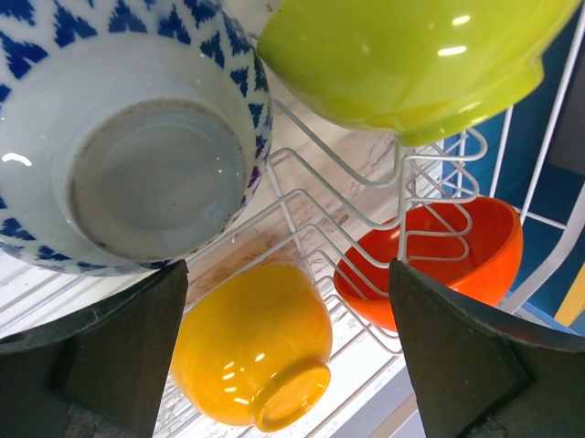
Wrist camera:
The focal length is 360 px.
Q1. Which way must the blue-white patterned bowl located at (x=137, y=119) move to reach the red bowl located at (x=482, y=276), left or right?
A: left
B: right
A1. B

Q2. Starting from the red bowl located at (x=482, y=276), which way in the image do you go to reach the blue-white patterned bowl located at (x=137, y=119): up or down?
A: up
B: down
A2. A

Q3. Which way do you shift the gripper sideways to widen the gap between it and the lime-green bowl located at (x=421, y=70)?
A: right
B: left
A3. B

